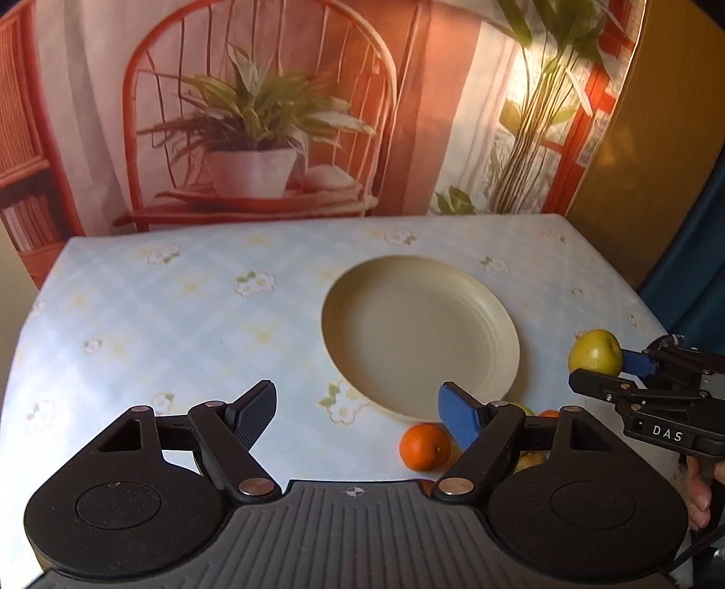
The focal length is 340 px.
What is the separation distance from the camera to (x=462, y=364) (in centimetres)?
30.6

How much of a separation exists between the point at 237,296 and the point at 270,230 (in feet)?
0.401

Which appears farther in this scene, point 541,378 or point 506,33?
point 506,33

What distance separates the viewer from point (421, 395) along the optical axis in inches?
11.11

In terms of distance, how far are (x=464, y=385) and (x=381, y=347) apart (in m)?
0.084

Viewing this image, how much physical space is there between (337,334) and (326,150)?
0.312m

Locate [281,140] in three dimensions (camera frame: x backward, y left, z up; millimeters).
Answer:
(-444, 108, 238)

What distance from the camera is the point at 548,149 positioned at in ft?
1.805

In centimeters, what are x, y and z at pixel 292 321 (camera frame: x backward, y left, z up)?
(-32.5, 6.1, -1.5)

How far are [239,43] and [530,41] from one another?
1.486 ft

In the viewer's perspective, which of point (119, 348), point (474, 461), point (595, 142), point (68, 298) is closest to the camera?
point (474, 461)

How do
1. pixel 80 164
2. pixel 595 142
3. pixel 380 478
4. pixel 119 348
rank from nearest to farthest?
pixel 380 478 < pixel 119 348 < pixel 80 164 < pixel 595 142

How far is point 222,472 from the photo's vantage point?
0.209ft

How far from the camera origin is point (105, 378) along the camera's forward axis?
248 mm

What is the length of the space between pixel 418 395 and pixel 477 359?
0.075 m

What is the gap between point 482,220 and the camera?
509mm

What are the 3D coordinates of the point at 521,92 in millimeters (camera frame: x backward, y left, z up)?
(-455, -288, 371)

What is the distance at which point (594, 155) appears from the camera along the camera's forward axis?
1.876 feet

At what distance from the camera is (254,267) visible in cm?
36.9

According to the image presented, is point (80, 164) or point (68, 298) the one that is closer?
point (68, 298)

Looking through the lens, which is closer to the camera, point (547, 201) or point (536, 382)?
point (536, 382)

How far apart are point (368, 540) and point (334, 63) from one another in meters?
0.491

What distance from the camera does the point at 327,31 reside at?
1.093 feet
